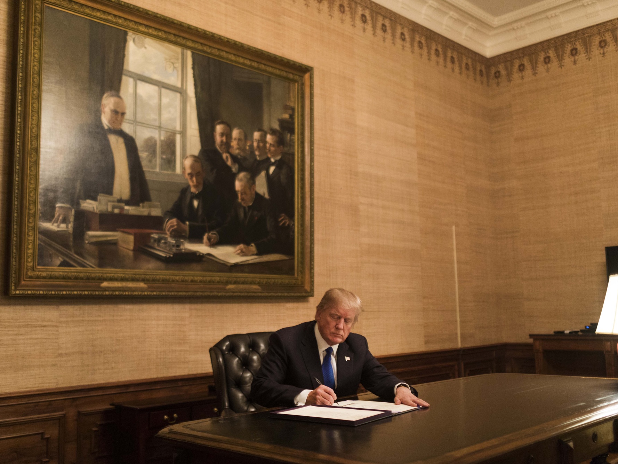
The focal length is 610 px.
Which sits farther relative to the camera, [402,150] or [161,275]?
[402,150]

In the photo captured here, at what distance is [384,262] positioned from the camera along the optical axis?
18.9 ft

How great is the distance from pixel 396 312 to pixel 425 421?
3.56 meters

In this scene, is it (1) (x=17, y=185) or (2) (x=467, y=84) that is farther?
(2) (x=467, y=84)

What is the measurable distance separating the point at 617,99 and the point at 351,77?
2.92 metres

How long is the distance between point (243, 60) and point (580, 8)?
13.5ft

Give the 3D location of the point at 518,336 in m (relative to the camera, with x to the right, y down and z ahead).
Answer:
(2.40, 1.19, 6.99)

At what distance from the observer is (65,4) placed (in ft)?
12.3

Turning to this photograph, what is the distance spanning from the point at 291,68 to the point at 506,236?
11.7 ft

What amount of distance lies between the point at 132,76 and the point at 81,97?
1.36 feet

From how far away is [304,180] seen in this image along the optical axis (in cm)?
505

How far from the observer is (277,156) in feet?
16.1

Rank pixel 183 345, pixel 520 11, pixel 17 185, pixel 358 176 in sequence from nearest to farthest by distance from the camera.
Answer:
pixel 17 185 < pixel 183 345 < pixel 358 176 < pixel 520 11

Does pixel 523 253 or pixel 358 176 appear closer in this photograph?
pixel 358 176

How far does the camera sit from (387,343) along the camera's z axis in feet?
18.5

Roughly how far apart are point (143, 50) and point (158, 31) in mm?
184

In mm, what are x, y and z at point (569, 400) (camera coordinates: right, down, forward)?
(1171, 756, 2746)

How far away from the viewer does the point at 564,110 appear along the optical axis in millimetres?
6799

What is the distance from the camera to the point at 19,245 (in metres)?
3.41

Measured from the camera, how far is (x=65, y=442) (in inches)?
139

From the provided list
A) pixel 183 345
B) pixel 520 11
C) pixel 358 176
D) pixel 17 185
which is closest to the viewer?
pixel 17 185

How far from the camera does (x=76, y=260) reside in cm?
363

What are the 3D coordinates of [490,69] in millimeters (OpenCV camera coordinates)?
(2232, -1988, 7485)
